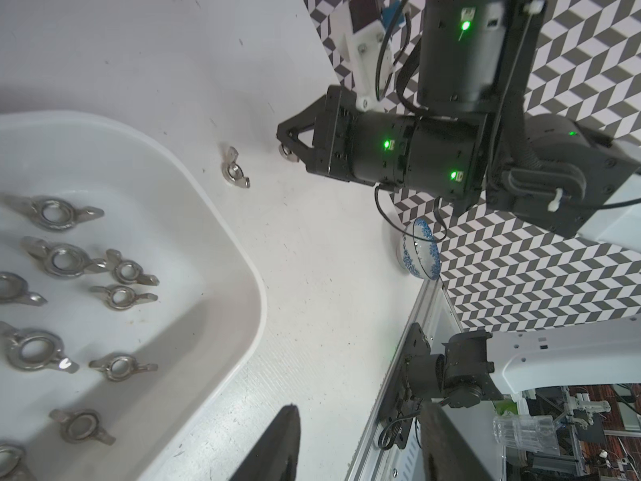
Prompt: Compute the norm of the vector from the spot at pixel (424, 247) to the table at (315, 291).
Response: Approx. 10.4 inches.

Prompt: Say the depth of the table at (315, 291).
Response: Approx. 13.2 inches.

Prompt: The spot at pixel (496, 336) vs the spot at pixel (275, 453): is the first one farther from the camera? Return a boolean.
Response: True

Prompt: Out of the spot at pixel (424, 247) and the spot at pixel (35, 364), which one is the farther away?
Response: The spot at pixel (424, 247).

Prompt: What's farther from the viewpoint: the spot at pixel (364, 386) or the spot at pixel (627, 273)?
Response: The spot at pixel (627, 273).

